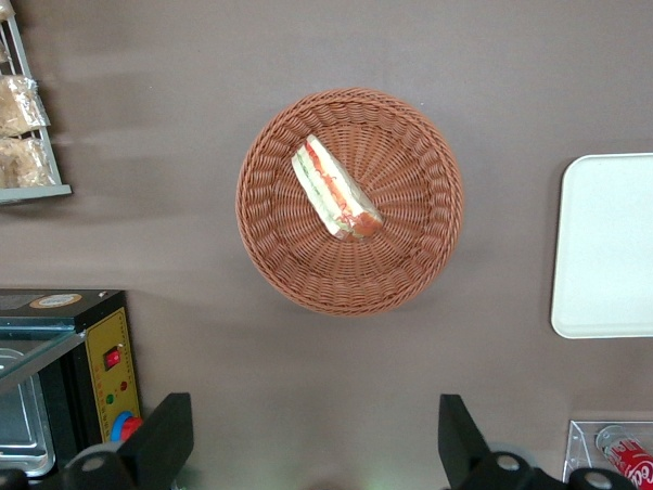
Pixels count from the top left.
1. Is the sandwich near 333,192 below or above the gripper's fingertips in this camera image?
Above
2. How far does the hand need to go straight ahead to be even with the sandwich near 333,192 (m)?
Around 0.342 meters
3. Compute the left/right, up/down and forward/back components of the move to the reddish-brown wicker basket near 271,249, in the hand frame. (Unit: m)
0.094 meters to the left, 0.004 meters up and 0.430 meters forward
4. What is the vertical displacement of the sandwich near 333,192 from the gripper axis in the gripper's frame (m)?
0.082 meters up
